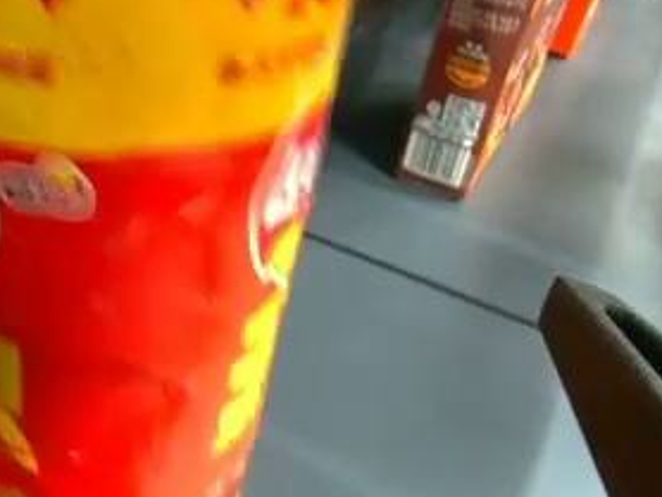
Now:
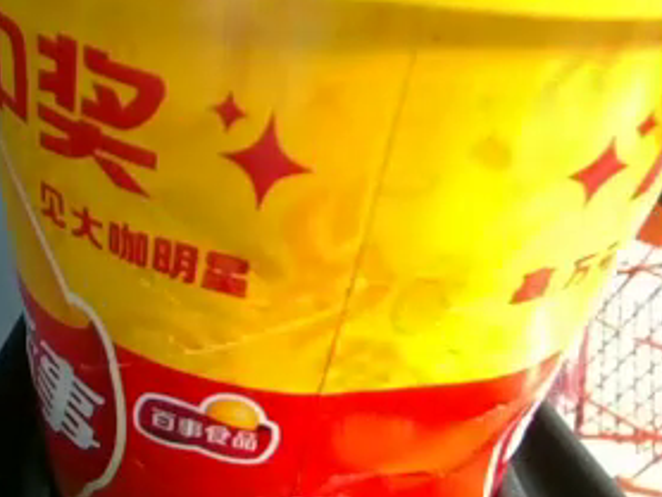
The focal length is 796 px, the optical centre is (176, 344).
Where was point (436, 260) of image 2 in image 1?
moved
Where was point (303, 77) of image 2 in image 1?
moved
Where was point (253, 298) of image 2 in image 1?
moved
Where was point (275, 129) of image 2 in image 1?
moved
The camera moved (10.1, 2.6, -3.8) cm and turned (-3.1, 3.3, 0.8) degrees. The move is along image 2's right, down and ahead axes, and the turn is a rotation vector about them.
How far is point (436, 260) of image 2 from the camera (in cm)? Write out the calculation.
Same point in image 1: it moved, so can't triangulate
Depth by eye ≈ 5.3 cm
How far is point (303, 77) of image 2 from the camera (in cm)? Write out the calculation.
Same point in image 1: it moved, so can't triangulate
Depth by eye ≈ 4.5 cm
